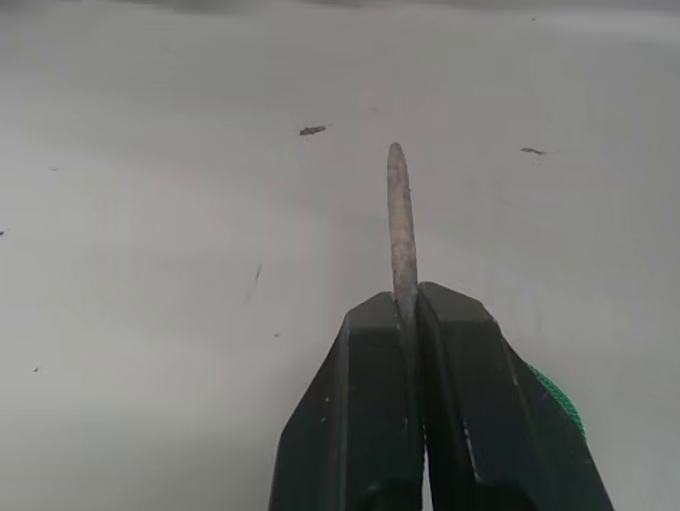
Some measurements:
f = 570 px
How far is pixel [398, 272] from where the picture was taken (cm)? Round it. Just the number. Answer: 10
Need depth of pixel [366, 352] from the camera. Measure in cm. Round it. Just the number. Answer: 7
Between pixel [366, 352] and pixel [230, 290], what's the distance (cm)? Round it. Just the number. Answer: 8
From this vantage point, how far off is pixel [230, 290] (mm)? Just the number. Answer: 140
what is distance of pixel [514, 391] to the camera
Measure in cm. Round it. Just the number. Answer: 6
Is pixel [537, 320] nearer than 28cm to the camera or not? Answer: yep
